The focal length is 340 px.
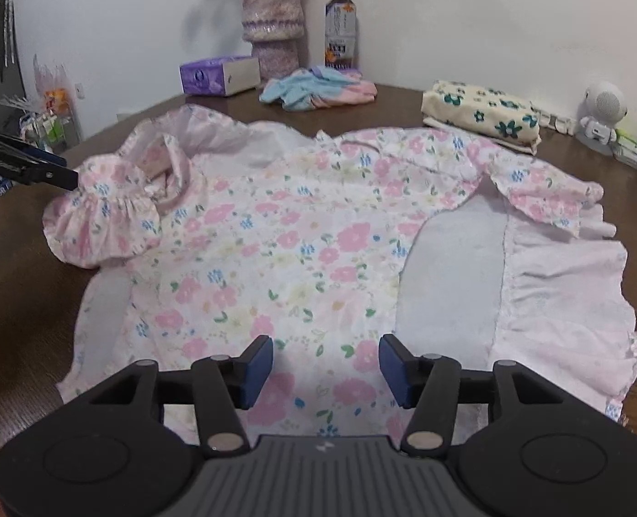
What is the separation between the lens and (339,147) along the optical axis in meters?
0.298

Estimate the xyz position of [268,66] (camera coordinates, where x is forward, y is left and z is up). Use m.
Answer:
(0.637, 0.108, 0.407)

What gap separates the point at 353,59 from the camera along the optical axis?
0.655 metres

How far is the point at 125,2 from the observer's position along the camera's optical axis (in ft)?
2.702

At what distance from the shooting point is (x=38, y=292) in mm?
210

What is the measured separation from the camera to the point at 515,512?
0.109 ft

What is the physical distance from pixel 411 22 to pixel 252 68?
33.3 cm

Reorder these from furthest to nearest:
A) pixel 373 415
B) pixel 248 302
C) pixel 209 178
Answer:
1. pixel 209 178
2. pixel 248 302
3. pixel 373 415

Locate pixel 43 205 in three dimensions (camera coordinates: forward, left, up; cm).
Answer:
(31.7, 34.1, 6.6)

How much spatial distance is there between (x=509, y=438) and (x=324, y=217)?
218 millimetres

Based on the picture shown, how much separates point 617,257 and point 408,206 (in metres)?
0.179

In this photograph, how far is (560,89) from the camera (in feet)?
1.544

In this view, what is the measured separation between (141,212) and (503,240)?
282 mm

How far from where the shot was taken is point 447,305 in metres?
0.189

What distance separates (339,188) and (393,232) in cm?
7.2

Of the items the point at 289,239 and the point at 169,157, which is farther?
the point at 169,157

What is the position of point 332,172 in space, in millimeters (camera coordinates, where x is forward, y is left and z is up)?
(293, -12, 76)

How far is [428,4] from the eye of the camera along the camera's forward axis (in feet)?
1.663

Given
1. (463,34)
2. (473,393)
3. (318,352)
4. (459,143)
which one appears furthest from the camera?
(463,34)

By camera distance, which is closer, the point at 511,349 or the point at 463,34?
the point at 511,349

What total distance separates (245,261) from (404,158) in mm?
163

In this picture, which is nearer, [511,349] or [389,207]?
[511,349]

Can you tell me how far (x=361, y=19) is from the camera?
590 mm
